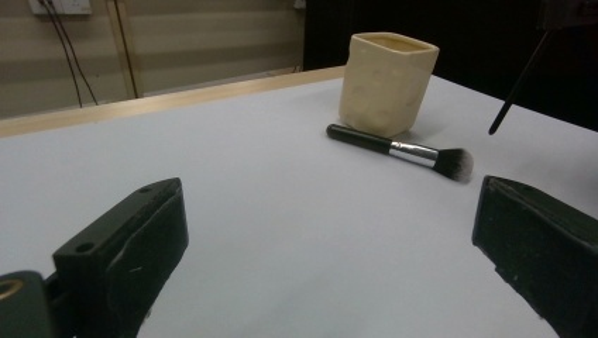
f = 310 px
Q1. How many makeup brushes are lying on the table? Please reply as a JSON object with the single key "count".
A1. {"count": 1}

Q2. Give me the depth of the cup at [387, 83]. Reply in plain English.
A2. Roughly 332 mm from the viewpoint.

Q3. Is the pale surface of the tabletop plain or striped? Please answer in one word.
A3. Plain

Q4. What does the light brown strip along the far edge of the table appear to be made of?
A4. The strip appears to be made of wood.

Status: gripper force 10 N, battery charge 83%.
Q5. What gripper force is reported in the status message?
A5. The reported gripper force is 10 N.

